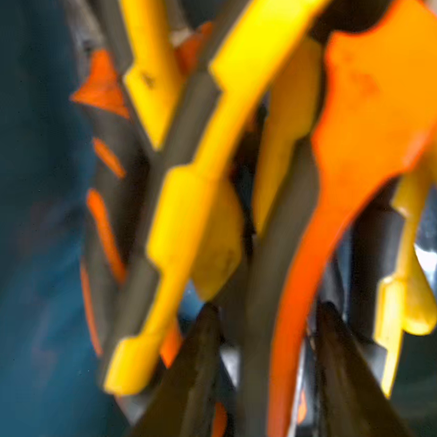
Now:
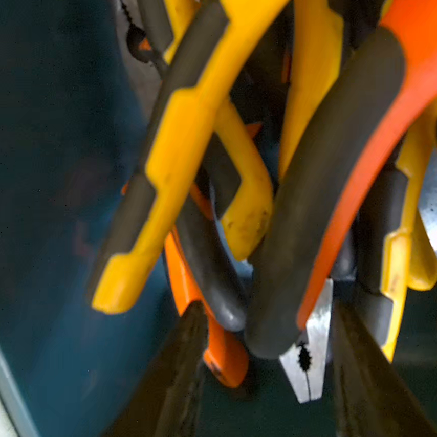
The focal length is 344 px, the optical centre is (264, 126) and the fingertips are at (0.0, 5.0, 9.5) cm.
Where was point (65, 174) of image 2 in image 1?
[19, 221]
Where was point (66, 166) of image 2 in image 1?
[19, 212]
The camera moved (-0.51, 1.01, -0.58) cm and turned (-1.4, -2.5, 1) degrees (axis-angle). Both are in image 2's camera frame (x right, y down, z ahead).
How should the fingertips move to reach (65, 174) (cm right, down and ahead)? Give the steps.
Same point in image 1: (19, 221)
Lens distortion: small
Without the rotation = (19, 221) rotated by (1.4, 2.5, -1) degrees = (44, 213)
Parallax in y = 213 - 174 = 39 px
Pixels from centre = 213 - 126 = 87 px
Depth = (focal length * move down - pixels from centre * move ahead) / parallax = (344 * 1.01 - 87 * (-0.58)) / 39 = (347.44 - (-50.46)) / 39 = 397.9 / 39 = 10.2 cm
Right of the camera = (x - centre x) * depth / focal length = (65 - 264) * 10.2 / 344 = -5.9 cm
Down from the camera = (y - centre y) * depth / focal length = (174 - 126) * 10.2 / 344 = 1.4 cm
From the fingertips = (right, down, depth) - fingertips = (-5.9, 1.4, 10.2) - (0.0, 5.0, 9.5) = (-5.9, -3.6, 0.7) cm
Would the fingertips close on that exact spot? no
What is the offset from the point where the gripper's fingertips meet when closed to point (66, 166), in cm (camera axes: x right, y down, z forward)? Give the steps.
Same point in image 1: (19, 212)
Lens distortion: small
Without the rotation = (19, 212) rotated by (1.4, 2.5, -1) degrees = (44, 205)
Parallax in y = 205 - 166 = 39 px
Pixels from centre = 205 - 126 = 79 px
Depth = (focal length * move down - pixels from centre * move ahead) / parallax = (344 * 1.01 - 79 * (-0.58)) / 39 = (347.44 - (-45.82)) / 39 = 393.26 / 39 = 10.1 cm
Right of the camera = (x - centre x) * depth / focal length = (66 - 264) * 10.1 / 344 = -5.8 cm
Down from the camera = (y - centre y) * depth / focal length = (166 - 126) * 10.1 / 344 = 1.2 cm
From the fingertips = (right, down, depth) - fingertips = (-5.8, 1.2, 10.1) - (0.0, 5.0, 9.5) = (-5.8, -3.8, 0.6) cm
Would the fingertips close on that exact spot? no
